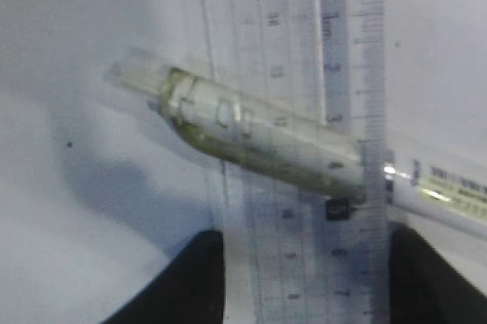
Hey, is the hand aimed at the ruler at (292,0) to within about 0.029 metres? No
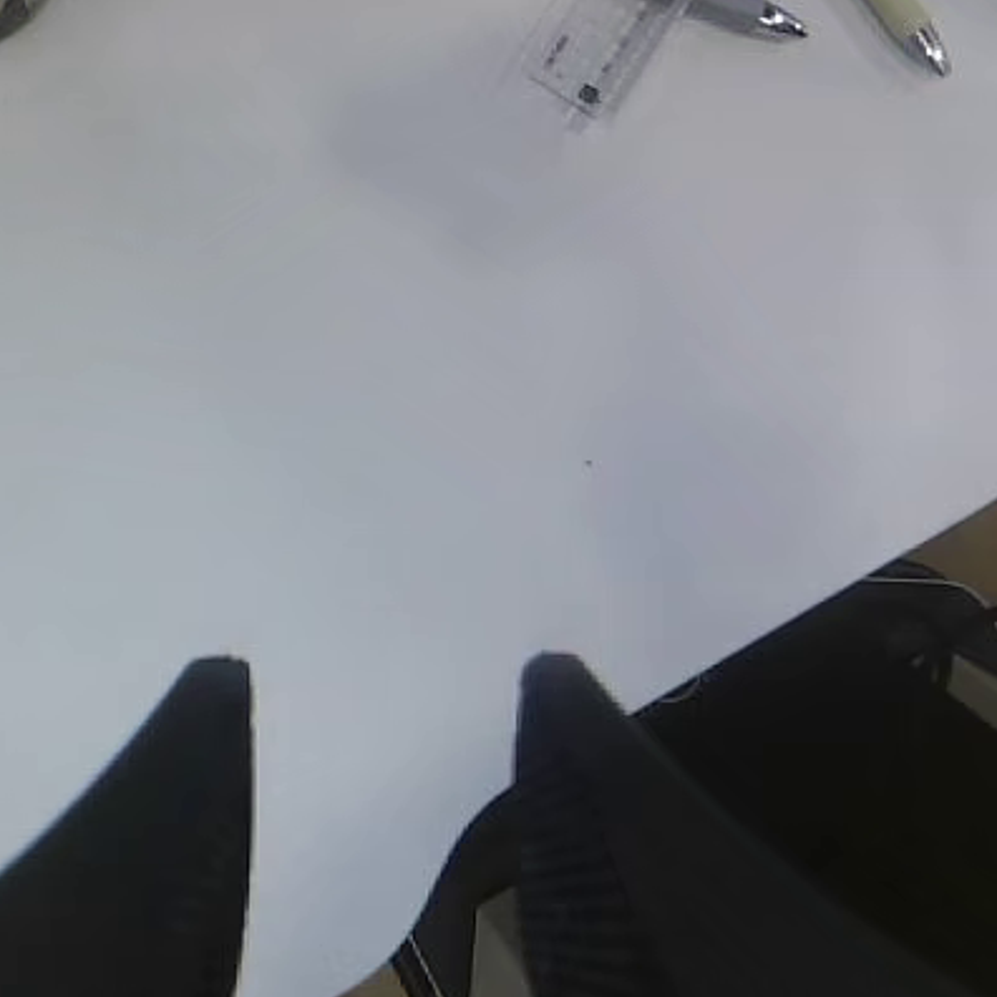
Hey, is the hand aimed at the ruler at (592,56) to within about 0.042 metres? No
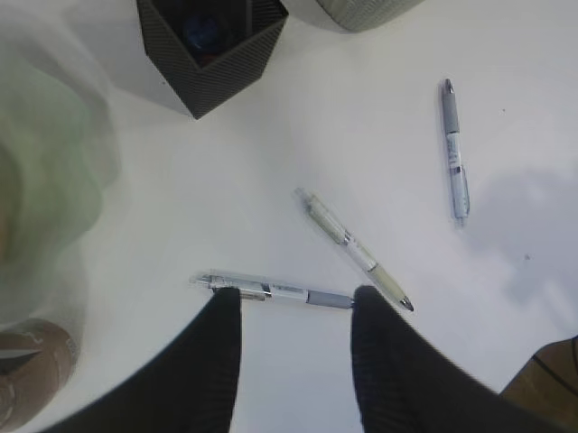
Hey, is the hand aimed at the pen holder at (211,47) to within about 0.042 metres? No
